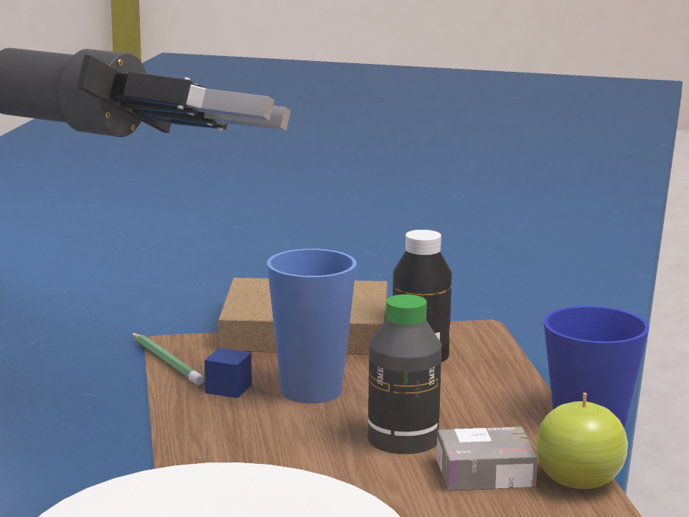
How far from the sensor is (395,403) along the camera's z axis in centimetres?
112.0

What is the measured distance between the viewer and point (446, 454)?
3.546 ft

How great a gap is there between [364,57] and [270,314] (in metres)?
3.425

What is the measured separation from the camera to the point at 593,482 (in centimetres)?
105.9

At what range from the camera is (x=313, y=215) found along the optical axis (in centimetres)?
172.6

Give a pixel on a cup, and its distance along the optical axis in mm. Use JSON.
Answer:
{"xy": [311, 321], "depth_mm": 1190}

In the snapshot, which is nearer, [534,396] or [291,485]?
[291,485]

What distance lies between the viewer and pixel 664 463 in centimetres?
272.3

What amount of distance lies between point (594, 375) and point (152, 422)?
1.126 ft

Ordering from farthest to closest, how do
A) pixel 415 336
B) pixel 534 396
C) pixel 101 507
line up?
pixel 534 396, pixel 415 336, pixel 101 507

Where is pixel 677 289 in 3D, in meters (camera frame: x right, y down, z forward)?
(0.794, 0.075, 3.618)

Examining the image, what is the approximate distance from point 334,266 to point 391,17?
3.524m

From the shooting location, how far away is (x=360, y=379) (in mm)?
1268

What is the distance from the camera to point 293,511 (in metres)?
1.023

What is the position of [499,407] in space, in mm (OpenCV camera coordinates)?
(124, 119, 1216)

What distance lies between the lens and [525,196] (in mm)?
1808

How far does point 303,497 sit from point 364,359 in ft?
0.958

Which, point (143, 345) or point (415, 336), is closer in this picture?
point (415, 336)
